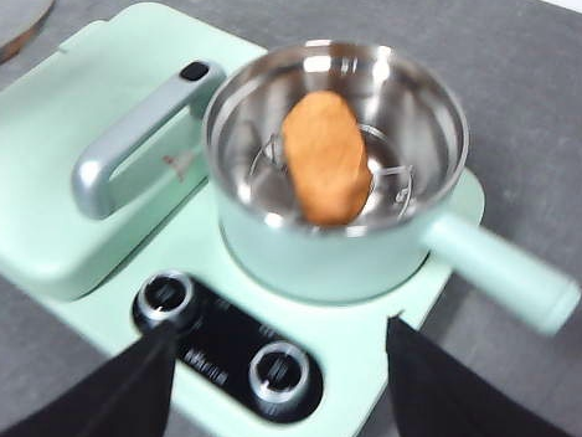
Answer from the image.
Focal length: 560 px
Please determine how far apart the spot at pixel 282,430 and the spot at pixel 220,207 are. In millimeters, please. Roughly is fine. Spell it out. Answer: One hundred thirty-one millimetres.
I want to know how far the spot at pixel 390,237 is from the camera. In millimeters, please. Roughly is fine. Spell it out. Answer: Three hundred two millimetres.
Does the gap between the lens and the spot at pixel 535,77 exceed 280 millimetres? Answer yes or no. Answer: Yes.
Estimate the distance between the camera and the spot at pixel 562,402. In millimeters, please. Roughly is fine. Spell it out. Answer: Three hundred seventy-four millimetres.
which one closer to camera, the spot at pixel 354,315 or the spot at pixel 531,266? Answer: The spot at pixel 531,266.
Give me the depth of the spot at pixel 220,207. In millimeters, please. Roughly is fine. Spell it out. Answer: Three hundred thirty-six millimetres.
